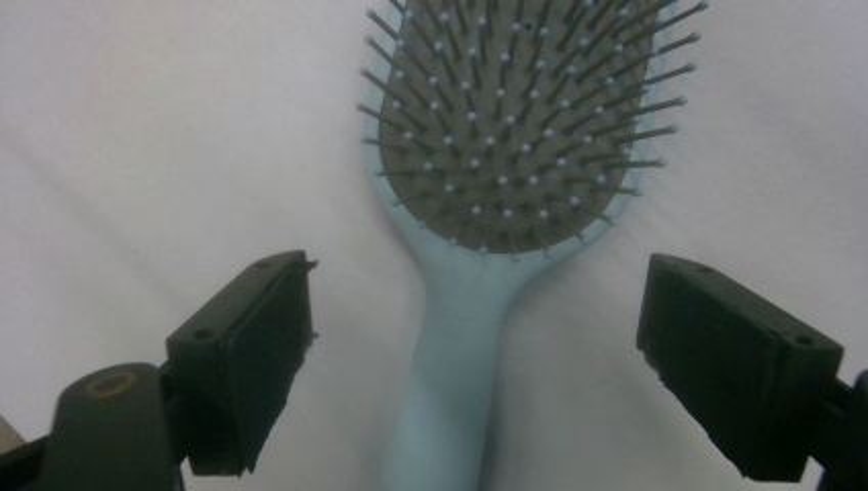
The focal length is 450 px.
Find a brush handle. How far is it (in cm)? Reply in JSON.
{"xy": [439, 438], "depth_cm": 11.5}
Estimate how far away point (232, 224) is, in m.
0.138
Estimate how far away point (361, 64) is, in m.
0.135
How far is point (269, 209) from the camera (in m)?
0.137
